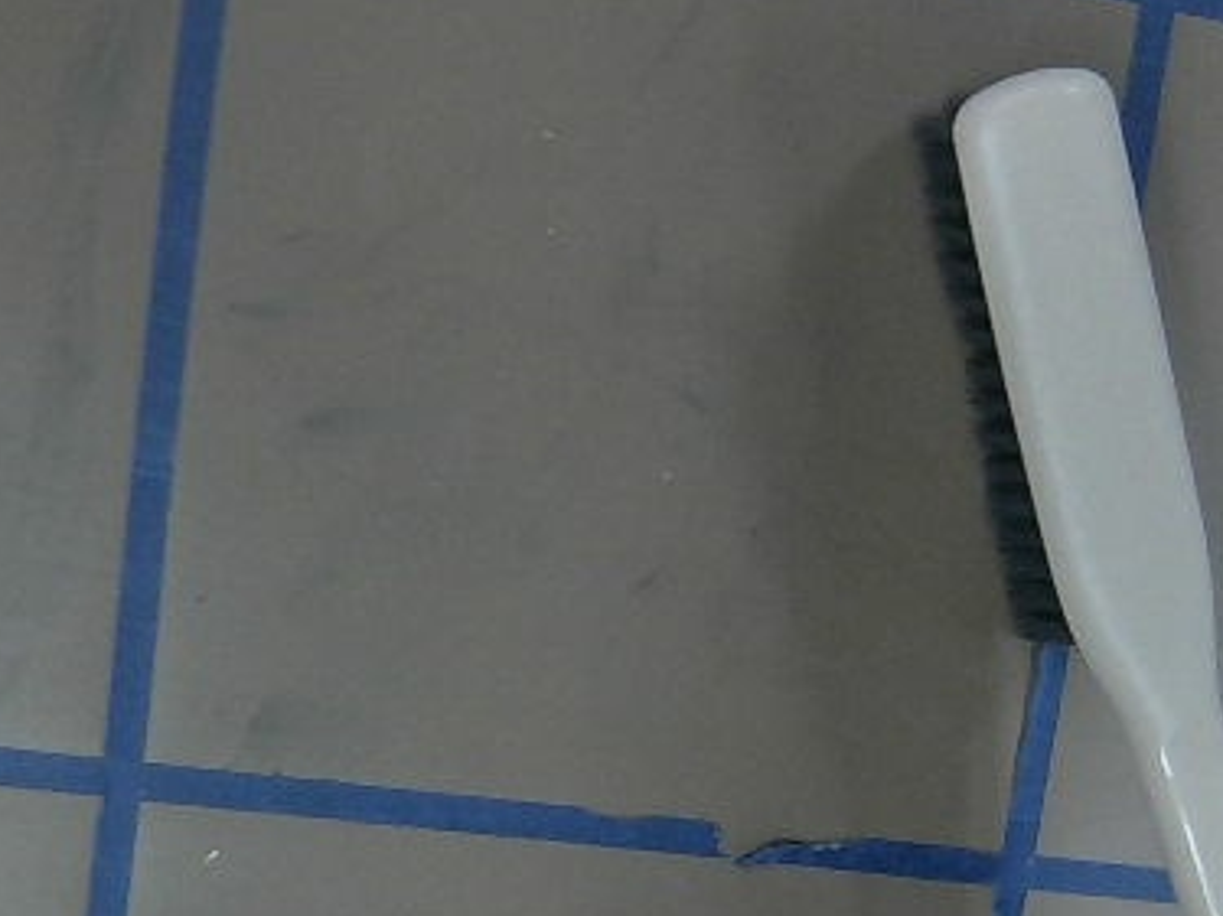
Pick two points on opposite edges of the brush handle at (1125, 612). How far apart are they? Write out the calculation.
Physical size ~ 3.4 cm
Endpoints: (1072, 625), (1211, 593)
Apparent size = sqrt((1211 - 1072)**2 + (625 - 593)**2) = 143 px
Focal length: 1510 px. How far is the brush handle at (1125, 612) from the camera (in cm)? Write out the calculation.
Distance from the camera = focal length * physical size / apparent size = 1510 * 3.4 / 143 = 35.9 cm
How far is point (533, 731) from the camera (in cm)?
39.3
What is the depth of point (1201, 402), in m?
0.410
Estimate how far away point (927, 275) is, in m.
0.394
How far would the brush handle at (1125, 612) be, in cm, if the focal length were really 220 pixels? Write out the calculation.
Distance from the camera = focal length * physical size / apparent size = 220 * 3.4 / 143 = 5.2 cm
